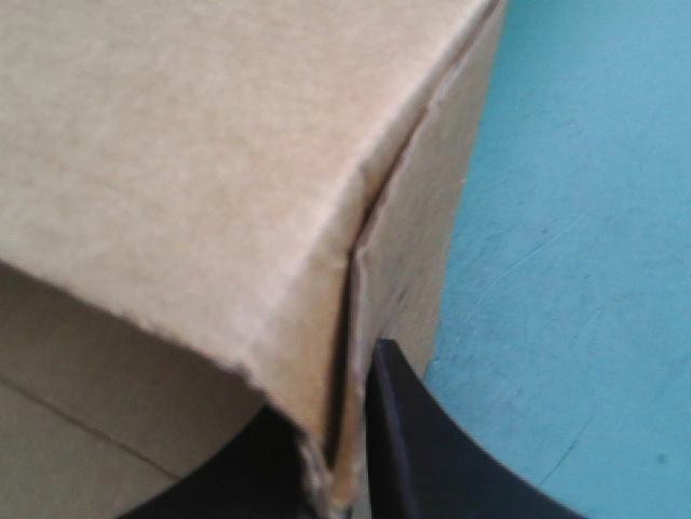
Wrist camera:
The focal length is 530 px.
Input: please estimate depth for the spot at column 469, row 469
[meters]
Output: 0.071
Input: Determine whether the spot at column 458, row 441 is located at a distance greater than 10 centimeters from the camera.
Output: no
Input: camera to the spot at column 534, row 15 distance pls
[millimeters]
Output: 361
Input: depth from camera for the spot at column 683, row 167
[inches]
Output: 11.8
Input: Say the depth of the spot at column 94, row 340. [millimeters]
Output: 267
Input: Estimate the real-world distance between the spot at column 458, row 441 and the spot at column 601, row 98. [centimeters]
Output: 30.5
